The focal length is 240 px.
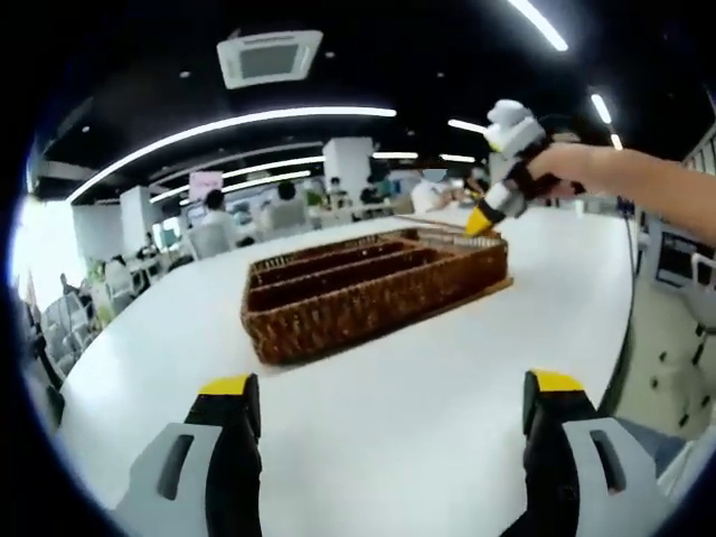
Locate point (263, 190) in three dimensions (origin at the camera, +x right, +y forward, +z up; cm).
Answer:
(-230.3, 405.8, 166.7)

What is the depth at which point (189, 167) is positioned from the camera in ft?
9.753

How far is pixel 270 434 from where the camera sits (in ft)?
0.375

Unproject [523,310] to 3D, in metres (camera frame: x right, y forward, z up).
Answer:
(0.153, 0.221, -0.038)

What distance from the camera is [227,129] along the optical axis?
8.615 feet

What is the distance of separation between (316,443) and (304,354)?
0.094 meters

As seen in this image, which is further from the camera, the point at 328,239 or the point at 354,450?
the point at 328,239

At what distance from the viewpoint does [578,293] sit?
0.743 feet

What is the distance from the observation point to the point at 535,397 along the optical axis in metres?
0.073

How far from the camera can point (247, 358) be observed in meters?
0.194

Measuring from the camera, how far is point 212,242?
1.581 meters

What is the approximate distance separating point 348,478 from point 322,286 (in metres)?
0.214

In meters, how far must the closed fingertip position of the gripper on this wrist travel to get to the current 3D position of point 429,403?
0.048

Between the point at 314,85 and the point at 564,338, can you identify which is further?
the point at 314,85

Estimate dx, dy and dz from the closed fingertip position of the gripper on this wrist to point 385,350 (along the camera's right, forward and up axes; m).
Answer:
(0.007, 0.071, -0.014)

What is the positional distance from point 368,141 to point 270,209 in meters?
2.506

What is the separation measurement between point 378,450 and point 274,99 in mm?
3501

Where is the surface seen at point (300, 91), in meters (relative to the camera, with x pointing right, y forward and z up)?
(-1.029, 2.239, 2.368)

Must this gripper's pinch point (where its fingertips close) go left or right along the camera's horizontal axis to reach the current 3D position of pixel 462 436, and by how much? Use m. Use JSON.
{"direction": "right", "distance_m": 0.049}

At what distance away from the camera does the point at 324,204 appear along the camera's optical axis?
2.979 meters

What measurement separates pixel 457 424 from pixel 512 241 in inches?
20.38

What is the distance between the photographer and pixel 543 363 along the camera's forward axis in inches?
5.65

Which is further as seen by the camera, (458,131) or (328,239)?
(458,131)

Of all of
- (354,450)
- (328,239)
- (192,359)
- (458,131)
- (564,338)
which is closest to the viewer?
(354,450)

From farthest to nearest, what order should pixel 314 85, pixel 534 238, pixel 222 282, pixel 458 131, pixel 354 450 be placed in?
pixel 458 131 → pixel 314 85 → pixel 534 238 → pixel 222 282 → pixel 354 450

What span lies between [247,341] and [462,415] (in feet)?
0.725

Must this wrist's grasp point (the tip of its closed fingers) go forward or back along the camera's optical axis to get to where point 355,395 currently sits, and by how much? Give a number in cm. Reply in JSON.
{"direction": "forward", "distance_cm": 2.5}
